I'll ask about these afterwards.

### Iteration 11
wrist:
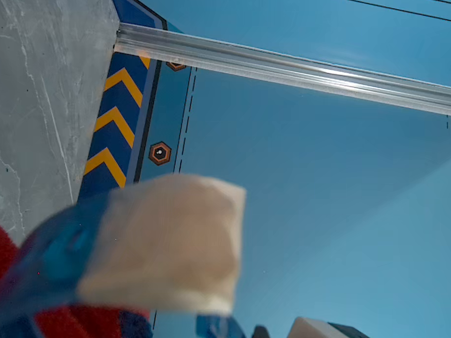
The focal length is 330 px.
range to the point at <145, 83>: 70.8 centimeters

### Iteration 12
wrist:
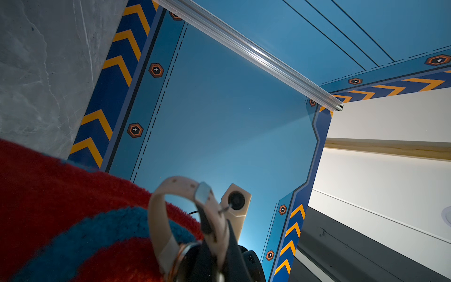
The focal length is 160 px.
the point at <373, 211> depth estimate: 140.6 centimeters
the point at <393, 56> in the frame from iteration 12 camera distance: 46.2 centimeters
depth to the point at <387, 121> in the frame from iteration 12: 132.7 centimeters

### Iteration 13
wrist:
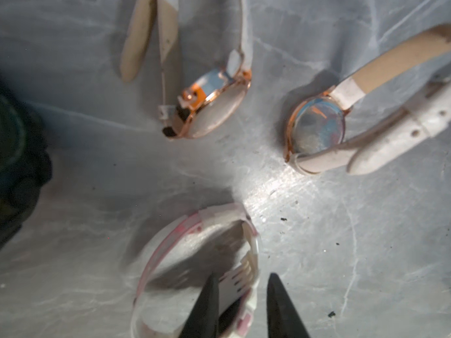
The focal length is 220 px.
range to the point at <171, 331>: 13.5 centimeters
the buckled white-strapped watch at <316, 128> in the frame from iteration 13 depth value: 9.8 centimeters

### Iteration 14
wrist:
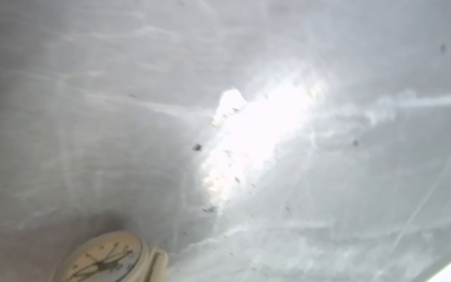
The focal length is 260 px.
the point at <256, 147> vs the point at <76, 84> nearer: the point at <76, 84>
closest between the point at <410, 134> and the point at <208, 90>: the point at <208, 90>
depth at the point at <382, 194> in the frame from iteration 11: 69.5 centimeters
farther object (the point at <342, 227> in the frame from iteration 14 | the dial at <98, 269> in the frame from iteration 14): the point at <342, 227> in the frame from iteration 14
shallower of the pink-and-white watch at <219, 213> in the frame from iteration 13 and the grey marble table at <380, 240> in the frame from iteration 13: the pink-and-white watch
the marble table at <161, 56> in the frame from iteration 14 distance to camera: 8.8 centimeters
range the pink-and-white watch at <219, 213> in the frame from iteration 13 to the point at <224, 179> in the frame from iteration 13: 1.6 centimeters
